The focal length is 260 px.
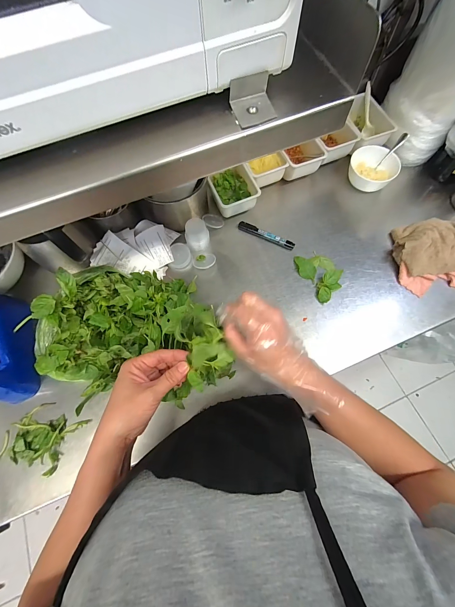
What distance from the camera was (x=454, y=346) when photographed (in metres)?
0.68

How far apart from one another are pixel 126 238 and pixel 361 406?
19.78 inches

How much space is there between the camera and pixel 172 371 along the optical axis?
0.32 metres

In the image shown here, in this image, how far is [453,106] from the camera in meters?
0.51

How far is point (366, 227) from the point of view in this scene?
2.818 feet

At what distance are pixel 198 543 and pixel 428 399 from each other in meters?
1.46

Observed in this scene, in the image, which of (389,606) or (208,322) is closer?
(389,606)

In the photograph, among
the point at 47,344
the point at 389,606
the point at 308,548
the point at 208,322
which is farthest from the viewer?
the point at 47,344

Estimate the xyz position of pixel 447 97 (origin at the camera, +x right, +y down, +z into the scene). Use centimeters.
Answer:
(42.6, -39.8, 50.4)

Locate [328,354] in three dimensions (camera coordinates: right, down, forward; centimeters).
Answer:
(19.6, 9.9, 50.5)

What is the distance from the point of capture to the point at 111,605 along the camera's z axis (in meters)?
0.15

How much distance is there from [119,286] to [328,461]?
0.41 metres

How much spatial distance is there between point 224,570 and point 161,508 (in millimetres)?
62

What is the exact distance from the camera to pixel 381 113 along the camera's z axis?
0.62 m

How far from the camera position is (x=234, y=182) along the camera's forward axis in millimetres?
601

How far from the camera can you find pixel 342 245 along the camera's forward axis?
1.890 ft

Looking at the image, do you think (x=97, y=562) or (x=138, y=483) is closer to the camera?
(x=97, y=562)

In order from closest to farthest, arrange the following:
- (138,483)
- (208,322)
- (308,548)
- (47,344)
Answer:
(308,548) → (138,483) → (208,322) → (47,344)

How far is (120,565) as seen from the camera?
0.17 meters

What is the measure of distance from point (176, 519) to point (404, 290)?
561mm

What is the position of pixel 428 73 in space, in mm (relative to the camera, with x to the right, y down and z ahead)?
(393, -450, 511)

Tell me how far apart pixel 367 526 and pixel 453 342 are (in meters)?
0.71

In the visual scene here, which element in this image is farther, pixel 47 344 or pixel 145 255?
pixel 145 255
